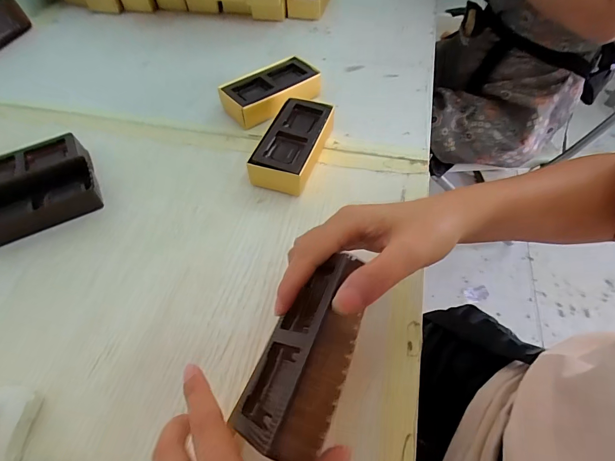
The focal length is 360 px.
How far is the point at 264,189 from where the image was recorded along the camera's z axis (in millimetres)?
371

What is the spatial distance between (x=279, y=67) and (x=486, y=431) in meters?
0.46

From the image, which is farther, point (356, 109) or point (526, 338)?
point (526, 338)

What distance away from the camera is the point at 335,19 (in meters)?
0.58

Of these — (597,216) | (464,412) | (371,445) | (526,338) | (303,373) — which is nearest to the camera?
(303,373)

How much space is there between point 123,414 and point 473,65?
0.85 m

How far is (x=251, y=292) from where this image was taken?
304 millimetres

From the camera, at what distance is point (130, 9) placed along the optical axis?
63.1 cm

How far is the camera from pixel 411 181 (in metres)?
0.37

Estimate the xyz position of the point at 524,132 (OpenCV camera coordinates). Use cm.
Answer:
(42.8, -19.4, 70.6)

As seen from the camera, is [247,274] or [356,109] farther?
[356,109]

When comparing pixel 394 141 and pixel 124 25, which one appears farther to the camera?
pixel 124 25

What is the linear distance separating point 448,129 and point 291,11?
38.6 cm

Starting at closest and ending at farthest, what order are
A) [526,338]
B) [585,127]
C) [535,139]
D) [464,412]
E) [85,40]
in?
[464,412]
[85,40]
[535,139]
[526,338]
[585,127]

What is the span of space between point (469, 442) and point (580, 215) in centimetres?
22.9

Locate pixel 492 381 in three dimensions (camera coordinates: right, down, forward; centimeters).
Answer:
(19.3, 15.7, 37.3)

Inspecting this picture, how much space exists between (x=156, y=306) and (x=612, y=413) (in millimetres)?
318

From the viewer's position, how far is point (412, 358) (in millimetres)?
270

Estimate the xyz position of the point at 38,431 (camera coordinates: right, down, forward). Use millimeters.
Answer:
(-184, 137, 245)

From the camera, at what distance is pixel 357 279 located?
0.19 metres

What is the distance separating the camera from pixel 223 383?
10.31 inches

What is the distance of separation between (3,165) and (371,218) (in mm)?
394

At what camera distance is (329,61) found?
0.51 meters
